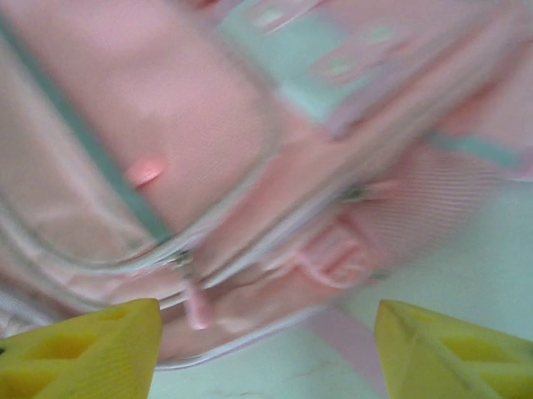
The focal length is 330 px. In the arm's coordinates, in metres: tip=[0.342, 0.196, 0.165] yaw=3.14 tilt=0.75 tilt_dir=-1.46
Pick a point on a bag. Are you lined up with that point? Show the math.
Bag: pixel (196, 165)
Spot straight below the gripper: (285, 304)
Offset right in the picture ≈ -0.046 m
Offset up in the picture ≈ 0.073 m
Picture right, in the arm's axes = (cos(yaw), sin(yaw)) = (cos(3.14), sin(3.14)) = (-1.000, 0.002)
Picture up, in the arm's axes = (-sin(yaw), cos(yaw)) = (-0.002, -1.000)
Move = offset right · picture right + offset up · picture up = -0.046 · (-1.000, 0.002) + 0.073 · (-0.002, -1.000) = (0.046, -0.073) m
Target = tip + move = (0.342, 0.196) + (0.046, -0.073) = (0.388, 0.123) m
Distance to move = √(0.046² + (-0.073)²) = 0.086 m
Lined up (within 0.02 m)? 0.086 ≥ 0.02, so no
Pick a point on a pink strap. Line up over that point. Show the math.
Pink strap: pixel (343, 332)
Spot straight below the gripper: (285, 304)
Offset right in the picture ≈ 0.038 m
Offset up in the picture ≈ -0.020 m
Picture right, in the arm's axes = (cos(yaw), sin(yaw)) = (cos(3.14), sin(3.14)) = (-1.000, 0.002)
Picture up, in the arm's axes = (-sin(yaw), cos(yaw)) = (-0.002, -1.000)
Move = offset right · picture right + offset up · picture up = 0.038 · (-1.000, 0.002) + (-0.020) · (-0.002, -1.000) = (-0.038, 0.020) m
Target = tip + move = (0.342, 0.196) + (-0.038, 0.020) = (0.304, 0.216) m
Distance to move = √((-0.038)² + 0.020²) = 0.043 m
Already lined up (within 0.02 m)? 0.043 ≥ 0.02, so no
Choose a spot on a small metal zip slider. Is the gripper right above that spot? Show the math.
Small metal zip slider: pixel (198, 309)
Spot straight below the gripper: (285, 304)
Offset right in the picture ≈ -0.048 m
Offset up in the picture ≈ -0.003 m
Picture right, in the arm's axes = (cos(yaw), sin(yaw)) = (cos(3.14), sin(3.14)) = (-1.000, 0.002)
Picture up, in the arm's axes = (-sin(yaw), cos(yaw)) = (-0.002, -1.000)
Move = offset right · picture right + offset up · picture up = -0.048 · (-1.000, 0.002) + (-0.003) · (-0.002, -1.000) = (0.048, 0.003) m
Target = tip + move = (0.342, 0.196) + (0.048, 0.003) = (0.390, 0.199) m
Distance to move = √(0.048² + 0.003²) = 0.048 m
Lined up (within 0.02 m)? 0.048 ≥ 0.02, so no
